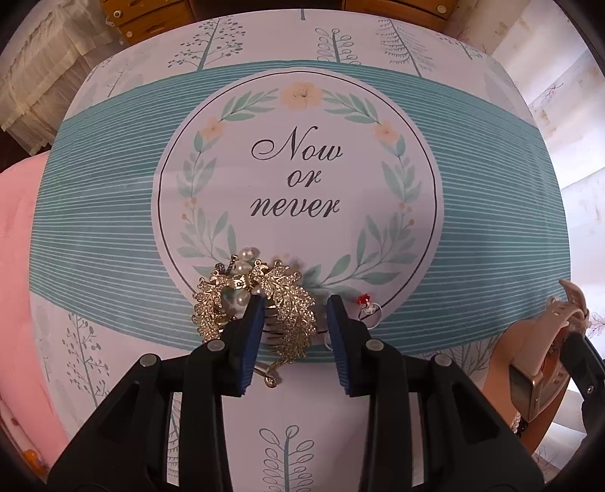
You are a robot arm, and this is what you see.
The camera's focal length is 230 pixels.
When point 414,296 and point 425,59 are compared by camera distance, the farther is point 425,59.
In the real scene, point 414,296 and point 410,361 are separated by 0.070 meters, point to point.
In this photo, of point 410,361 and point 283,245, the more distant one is point 283,245.
